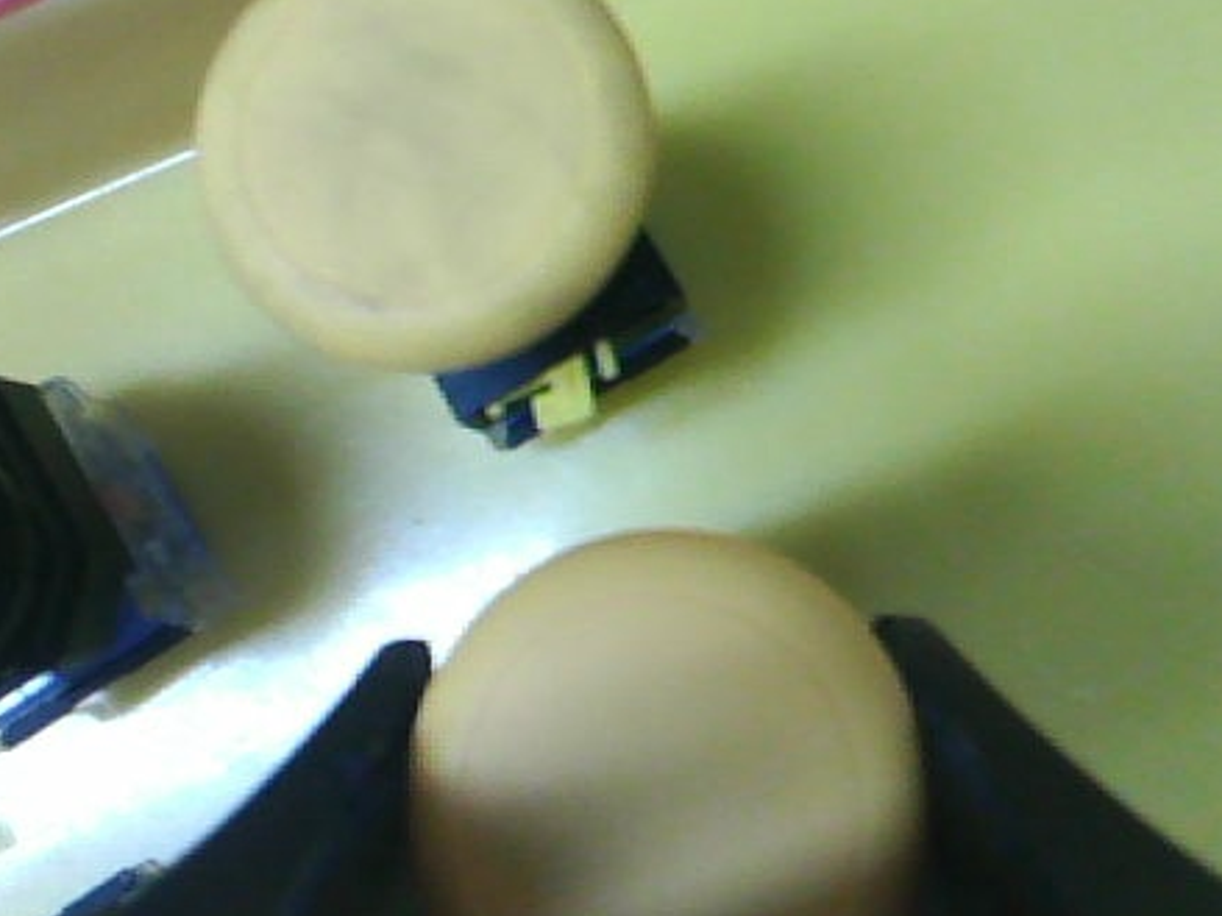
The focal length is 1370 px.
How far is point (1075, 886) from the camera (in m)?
0.074
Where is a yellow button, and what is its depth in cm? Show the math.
Pixel: (424, 115)
Endpoints: (221, 230), (637, 63)
Apparent span = √((637 − 221)² + (230 − 63)²) = 448 px
Physical span ≈ 3.7 cm
Distance = focal length × physical span / apparent span = 1370 × 3.7 / 448 = 11.3 cm
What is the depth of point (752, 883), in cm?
9.0
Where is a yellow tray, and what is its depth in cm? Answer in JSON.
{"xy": [1092, 62], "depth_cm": 18.5}
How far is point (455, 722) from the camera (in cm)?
9.5
